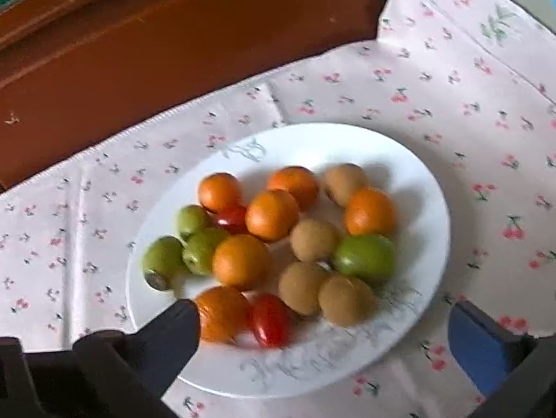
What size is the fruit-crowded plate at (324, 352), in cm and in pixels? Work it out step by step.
Actual size ≈ 19.9 cm
Opposite edges: (137, 326), (442, 195)
Apparent size = √((442 - 137)² + (326 - 195)²) = 332 px
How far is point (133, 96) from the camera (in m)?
0.42
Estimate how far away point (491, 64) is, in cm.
31.3
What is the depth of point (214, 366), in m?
0.24
